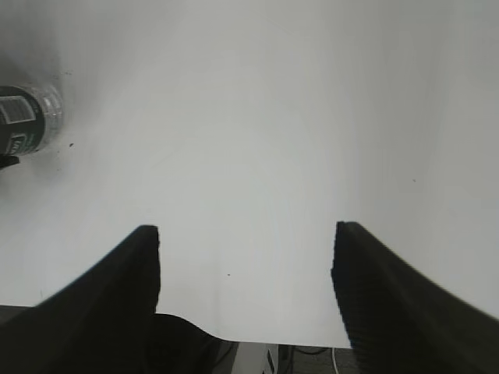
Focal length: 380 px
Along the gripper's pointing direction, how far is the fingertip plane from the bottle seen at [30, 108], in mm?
~195mm
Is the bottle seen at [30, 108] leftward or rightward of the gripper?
left
